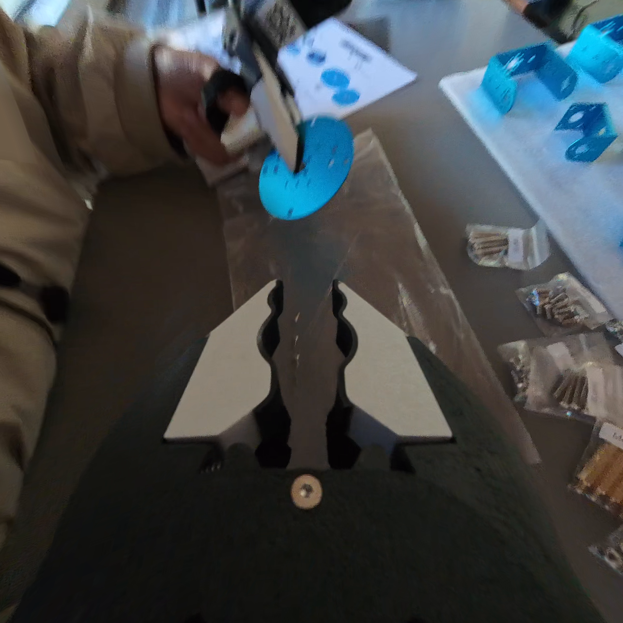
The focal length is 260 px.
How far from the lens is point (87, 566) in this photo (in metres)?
0.04

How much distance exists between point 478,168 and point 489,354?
7.23 inches

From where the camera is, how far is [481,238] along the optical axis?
0.22 metres

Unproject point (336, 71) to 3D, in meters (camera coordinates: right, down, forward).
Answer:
(0.033, -0.321, 0.350)

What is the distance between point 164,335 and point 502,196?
1.060 feet

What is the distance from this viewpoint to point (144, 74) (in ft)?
0.79

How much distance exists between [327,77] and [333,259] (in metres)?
0.29

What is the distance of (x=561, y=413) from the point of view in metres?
0.16

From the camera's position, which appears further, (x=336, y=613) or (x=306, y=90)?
(x=306, y=90)

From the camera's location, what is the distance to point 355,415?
0.07 meters

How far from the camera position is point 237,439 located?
6.5 cm

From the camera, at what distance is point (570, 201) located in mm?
219

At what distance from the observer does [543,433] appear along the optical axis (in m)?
0.16

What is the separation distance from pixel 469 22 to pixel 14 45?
52.6 centimetres

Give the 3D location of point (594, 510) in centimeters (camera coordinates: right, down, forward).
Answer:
(15.5, 10.9, 14.3)

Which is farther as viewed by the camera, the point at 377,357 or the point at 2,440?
the point at 2,440

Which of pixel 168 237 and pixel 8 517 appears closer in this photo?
pixel 8 517

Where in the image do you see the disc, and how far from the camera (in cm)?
(313, 189), 18.3 cm
